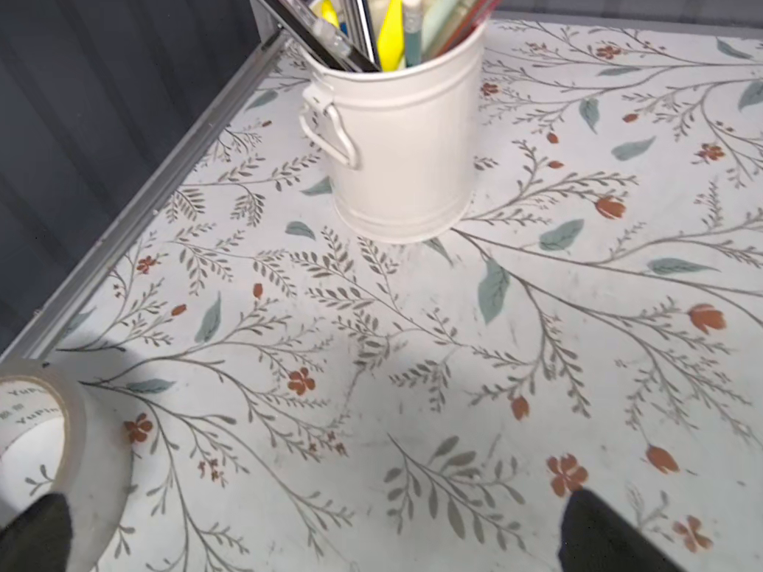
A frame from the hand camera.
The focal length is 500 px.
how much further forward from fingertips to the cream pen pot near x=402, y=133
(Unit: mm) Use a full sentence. Moving straight along its axis, the tool tip reaches the level of the cream pen pot near x=402, y=133 after 173mm.
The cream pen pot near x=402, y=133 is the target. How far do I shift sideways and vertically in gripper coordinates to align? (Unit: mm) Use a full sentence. The in-plane displacement from the gripper axis to the cream pen pot near x=402, y=133 amounts to 44mm right and 22mm up.
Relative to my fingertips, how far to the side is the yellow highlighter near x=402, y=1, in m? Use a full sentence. With respect to the gripper tips, the lateral displacement of the yellow highlighter near x=402, y=1 is 0.045m right.
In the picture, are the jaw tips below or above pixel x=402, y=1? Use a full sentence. In the picture, the jaw tips are below pixel x=402, y=1.
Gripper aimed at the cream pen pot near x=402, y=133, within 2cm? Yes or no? no
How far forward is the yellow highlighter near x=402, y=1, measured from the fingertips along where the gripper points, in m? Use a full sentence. Depth-wise, along the approach, the yellow highlighter near x=402, y=1 lies in front of the fingers by 0.207m.
